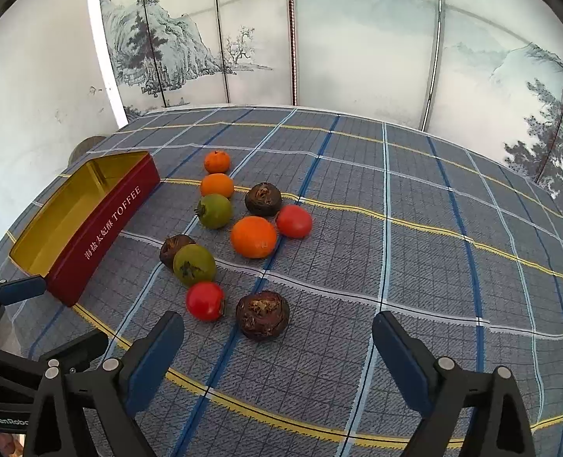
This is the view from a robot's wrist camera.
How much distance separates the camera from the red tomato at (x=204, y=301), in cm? 16.3 cm
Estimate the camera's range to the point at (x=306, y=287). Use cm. 19.6 cm
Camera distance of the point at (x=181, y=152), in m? 0.390 m
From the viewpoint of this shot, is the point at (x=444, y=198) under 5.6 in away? No
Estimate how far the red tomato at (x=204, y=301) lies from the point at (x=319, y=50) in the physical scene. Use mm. 864 mm
